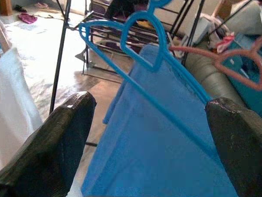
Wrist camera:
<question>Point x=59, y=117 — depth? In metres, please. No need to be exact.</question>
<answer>Point x=59, y=117 sits about 0.07 metres away.</answer>
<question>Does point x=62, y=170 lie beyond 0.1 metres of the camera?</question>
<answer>Nope.</answer>
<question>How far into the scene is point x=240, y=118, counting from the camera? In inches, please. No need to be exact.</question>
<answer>It's 3 inches away.</answer>
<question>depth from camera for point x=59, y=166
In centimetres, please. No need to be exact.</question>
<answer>Around 6 centimetres.</answer>
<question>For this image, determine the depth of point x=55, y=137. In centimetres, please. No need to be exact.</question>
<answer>Maybe 6 centimetres.</answer>
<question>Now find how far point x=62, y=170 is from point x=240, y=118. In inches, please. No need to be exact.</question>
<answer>3 inches</answer>
